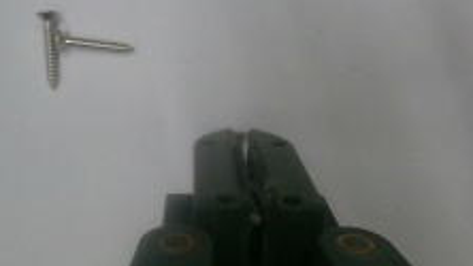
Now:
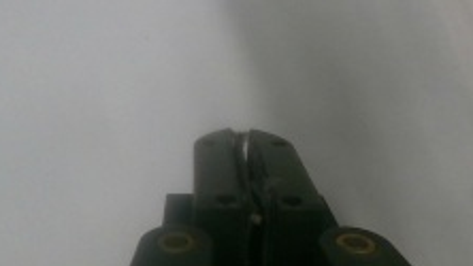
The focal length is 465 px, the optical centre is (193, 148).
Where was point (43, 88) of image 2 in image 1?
[191, 81]
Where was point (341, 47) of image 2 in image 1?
out of view
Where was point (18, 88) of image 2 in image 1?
[161, 78]
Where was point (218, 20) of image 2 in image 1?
[402, 18]
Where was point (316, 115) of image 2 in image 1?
out of view
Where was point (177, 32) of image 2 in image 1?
[354, 29]
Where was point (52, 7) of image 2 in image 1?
out of view
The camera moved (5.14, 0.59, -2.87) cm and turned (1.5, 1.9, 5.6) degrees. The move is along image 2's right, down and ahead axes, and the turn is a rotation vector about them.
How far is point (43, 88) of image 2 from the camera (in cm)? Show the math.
Match in image 1: (191, 81)
Lens distortion: small
Corrected for the turn = (191, 81) rotated by (-1.5, -1.9, -5.6) degrees = (170, 95)
Shift in x = 170 − 43 = 127 px
Pixels from centre = 170 − 193 = -23 px
Depth = (focal length × move right − pixels from centre × move ahead) ÷ shift = (465 × 5.14 − (-23) × (-2.87)) ÷ 127 = (2390.1 − 66.01) ÷ 127 = 2324.09 ÷ 127 = 18.3 cm
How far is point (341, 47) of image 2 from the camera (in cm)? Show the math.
Match in image 1: out of view, so can't triangulate
Estimated depth ≈ 19.0 cm
